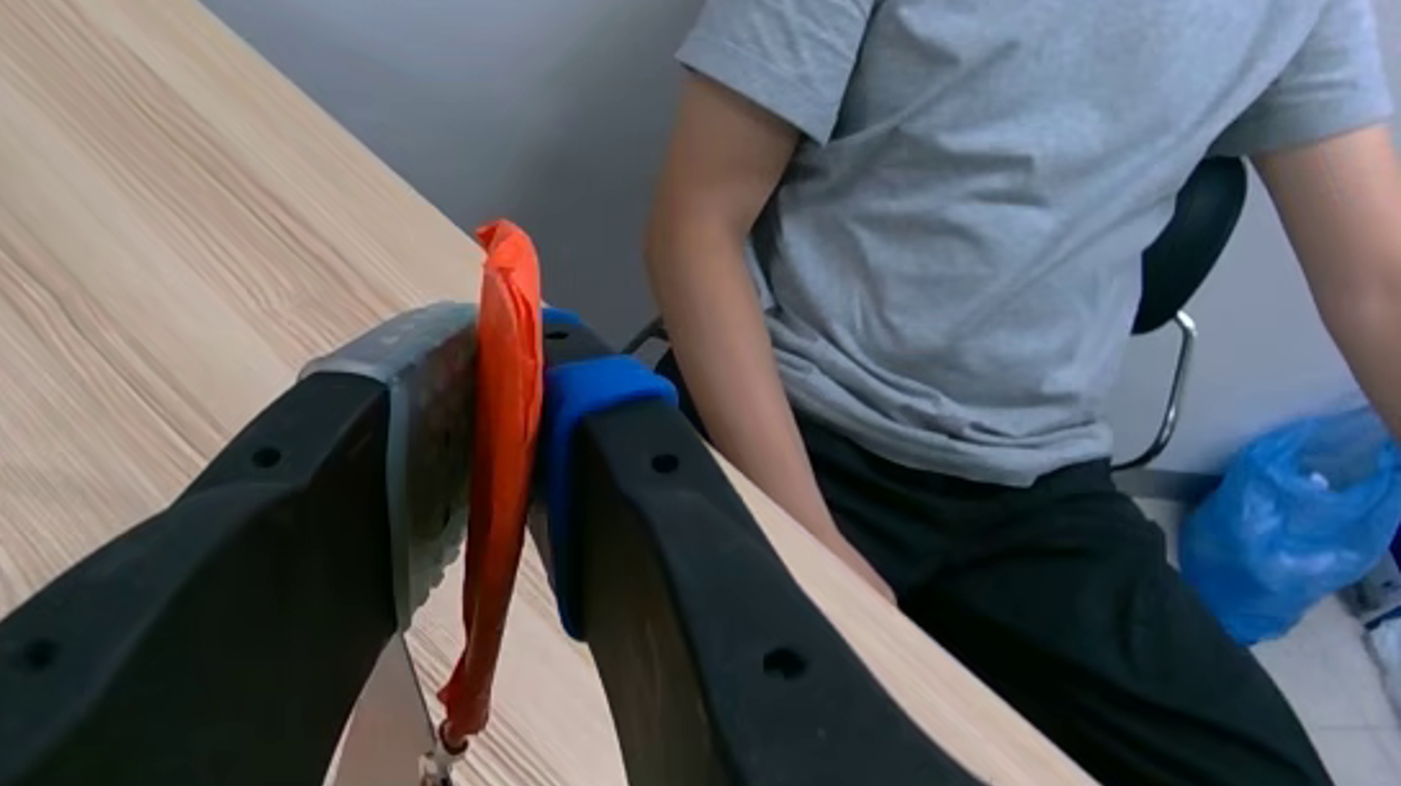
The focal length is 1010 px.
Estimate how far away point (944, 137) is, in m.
0.730
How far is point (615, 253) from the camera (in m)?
1.144
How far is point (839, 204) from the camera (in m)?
0.800
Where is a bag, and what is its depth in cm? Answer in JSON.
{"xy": [1302, 515], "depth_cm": 155.5}
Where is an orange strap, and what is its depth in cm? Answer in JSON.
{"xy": [523, 335], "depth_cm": 10.9}
